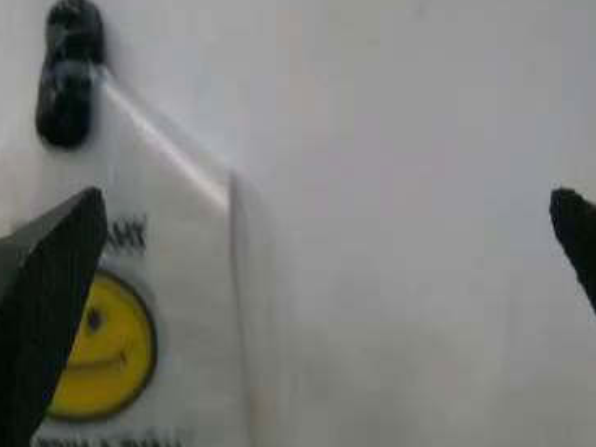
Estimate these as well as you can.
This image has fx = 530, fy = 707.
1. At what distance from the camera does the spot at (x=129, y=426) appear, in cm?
Looks like 51.5cm.
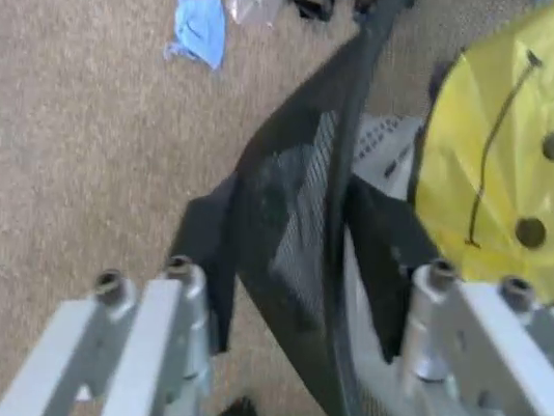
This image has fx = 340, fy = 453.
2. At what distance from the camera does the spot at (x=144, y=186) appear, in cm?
Looks like 33.7cm.
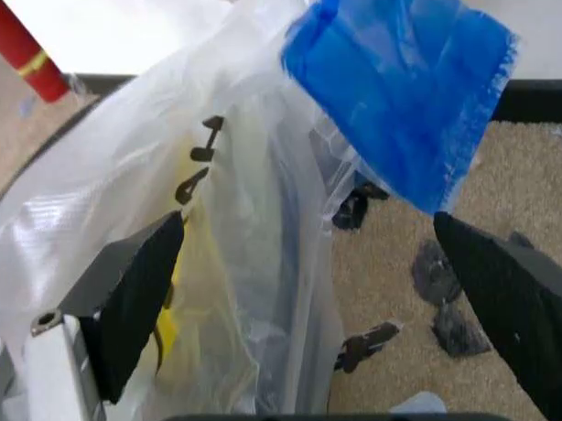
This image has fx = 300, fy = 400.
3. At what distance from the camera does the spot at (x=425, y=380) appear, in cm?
Looks like 32.8cm.
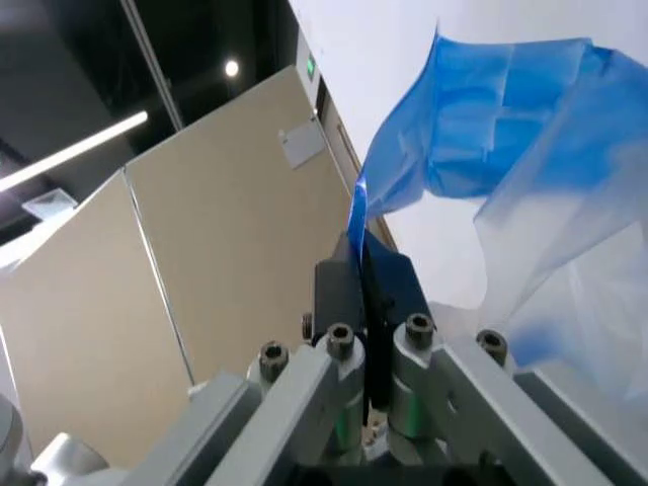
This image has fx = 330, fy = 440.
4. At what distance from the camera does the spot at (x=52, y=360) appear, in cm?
Looks like 201.6cm.
